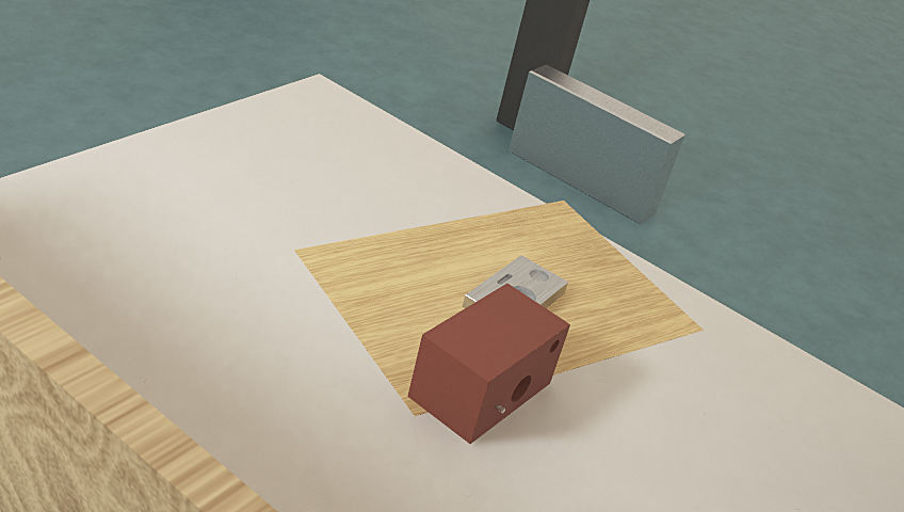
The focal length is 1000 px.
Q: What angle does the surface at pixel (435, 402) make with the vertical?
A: 0 deg
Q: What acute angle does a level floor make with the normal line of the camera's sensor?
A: 35 deg
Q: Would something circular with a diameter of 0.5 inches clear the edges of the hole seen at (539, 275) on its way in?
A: yes
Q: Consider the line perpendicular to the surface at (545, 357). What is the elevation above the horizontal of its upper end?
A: 0 deg
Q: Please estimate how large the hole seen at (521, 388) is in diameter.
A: 1.1 inches
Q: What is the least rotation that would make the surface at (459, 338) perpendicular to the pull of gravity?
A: 0 deg
